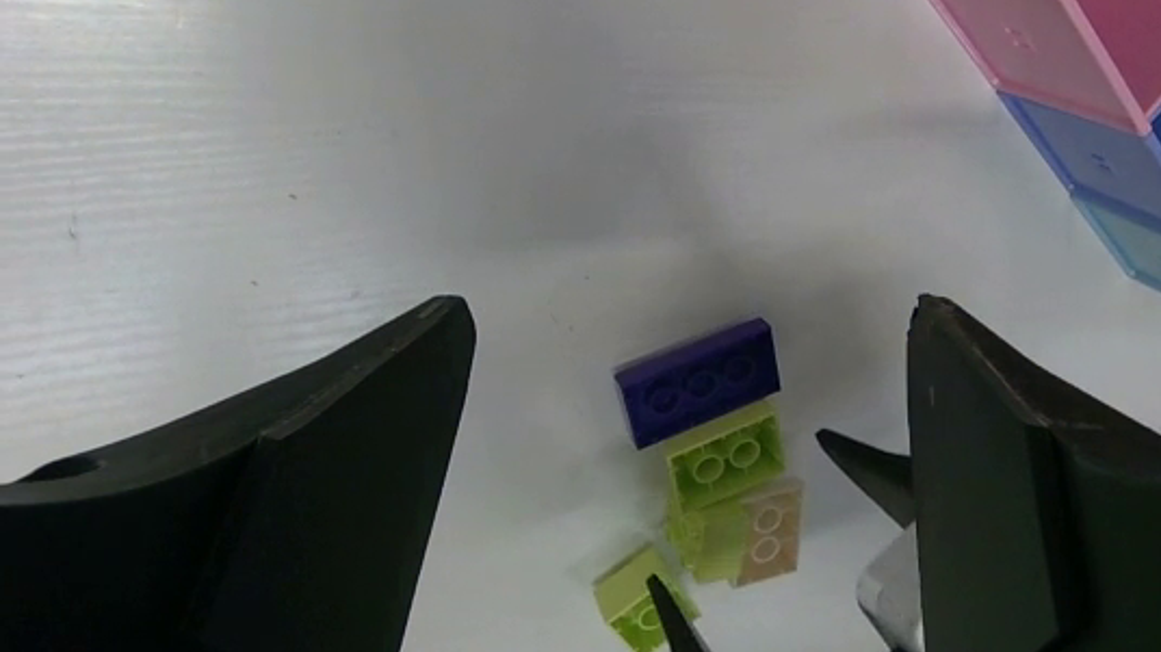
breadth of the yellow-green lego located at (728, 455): 4.7 cm
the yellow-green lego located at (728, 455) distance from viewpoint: 33.5 cm
